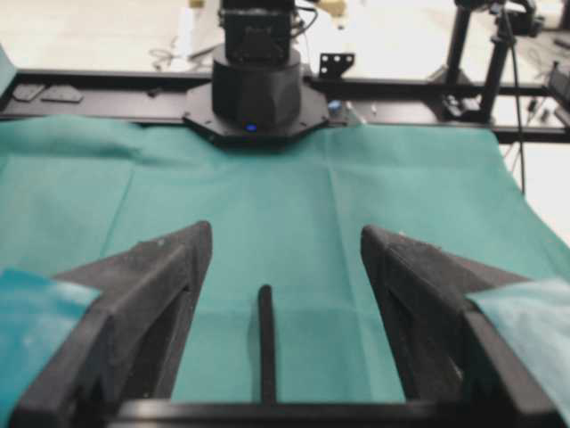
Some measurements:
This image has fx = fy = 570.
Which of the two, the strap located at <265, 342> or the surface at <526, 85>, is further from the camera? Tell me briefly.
That's the surface at <526, 85>.
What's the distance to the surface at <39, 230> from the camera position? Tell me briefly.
About 57 centimeters from the camera.
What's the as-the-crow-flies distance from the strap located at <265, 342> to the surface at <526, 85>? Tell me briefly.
It comes to 71 centimeters.
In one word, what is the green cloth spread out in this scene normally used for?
Covering
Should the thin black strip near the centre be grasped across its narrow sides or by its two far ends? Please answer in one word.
Sides
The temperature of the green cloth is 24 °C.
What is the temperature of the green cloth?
The temperature of the green cloth is 24 °C.
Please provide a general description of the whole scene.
Two dark gripper fingers extend into the foreground above a creased green cloth, on which a thin black strip lies near the centre. Behind the cloth stands a black mechanical base with a small blue light, alongside dark frame bars and cables. A pale floor is visible in the background.
